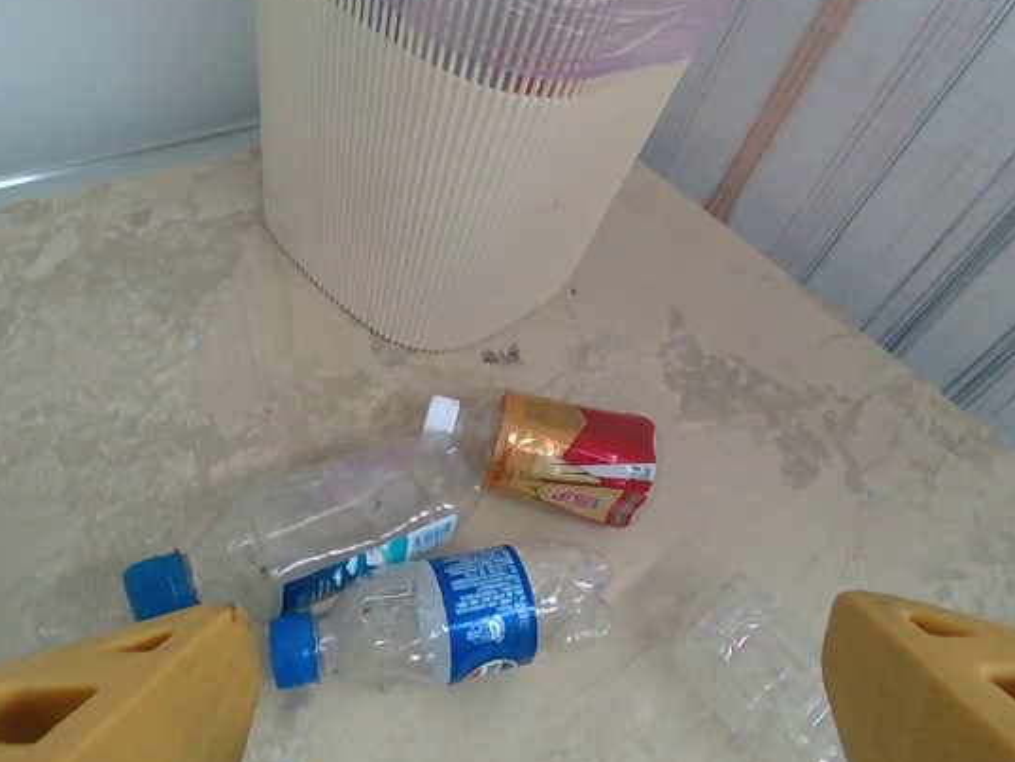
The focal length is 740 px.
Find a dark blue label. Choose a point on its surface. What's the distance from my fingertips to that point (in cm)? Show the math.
Where the fingertips would meet: pixel (533, 629), depth: about 9.4 cm
Dark blue label: pixel (486, 587), depth: about 33.0 cm
Forward = object depth - fingertip depth = 33.0 - 9.4 = 23.6 cm
Right of the fingertips: about -1.9 cm
Down from the fingertips: about 6.7 cm
Straight-line distance = sqrt(forward^2 + right^2 + down^2) = sqrt(23.6^2 + (-1.9)^2 + 6.7^2) = 24.6 cm
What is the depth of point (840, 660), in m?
0.089
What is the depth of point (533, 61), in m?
0.312
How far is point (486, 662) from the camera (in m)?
0.326
